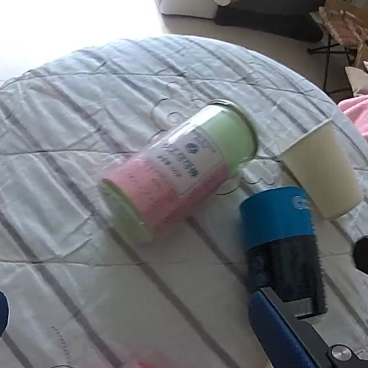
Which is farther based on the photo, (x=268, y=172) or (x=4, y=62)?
(x=4, y=62)

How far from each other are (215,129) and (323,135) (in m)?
0.114

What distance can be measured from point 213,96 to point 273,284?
21.8cm

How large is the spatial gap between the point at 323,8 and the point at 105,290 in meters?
1.841

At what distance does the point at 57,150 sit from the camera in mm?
264

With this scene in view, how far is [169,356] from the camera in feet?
0.687

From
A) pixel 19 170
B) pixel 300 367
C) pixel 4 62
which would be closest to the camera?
pixel 300 367

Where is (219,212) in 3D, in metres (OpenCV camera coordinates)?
(0.033, 0.026, 0.274)

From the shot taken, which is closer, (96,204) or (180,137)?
(180,137)

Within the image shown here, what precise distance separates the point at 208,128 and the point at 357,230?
0.219 meters

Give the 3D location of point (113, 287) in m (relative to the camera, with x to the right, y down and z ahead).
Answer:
(-0.055, 0.083, 0.224)

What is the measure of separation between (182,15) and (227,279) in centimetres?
170.8

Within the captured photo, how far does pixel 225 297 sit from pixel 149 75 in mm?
252

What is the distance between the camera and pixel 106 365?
0.195m

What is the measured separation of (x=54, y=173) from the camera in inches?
10.00

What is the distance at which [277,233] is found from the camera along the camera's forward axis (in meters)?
0.220

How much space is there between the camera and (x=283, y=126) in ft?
1.113

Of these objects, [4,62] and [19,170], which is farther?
[4,62]

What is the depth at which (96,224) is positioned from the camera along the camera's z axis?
0.799 ft

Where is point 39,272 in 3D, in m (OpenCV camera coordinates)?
(-0.117, 0.072, 0.214)

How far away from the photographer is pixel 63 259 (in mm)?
224

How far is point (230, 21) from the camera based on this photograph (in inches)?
61.41

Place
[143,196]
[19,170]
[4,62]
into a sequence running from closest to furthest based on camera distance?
[143,196] < [19,170] < [4,62]
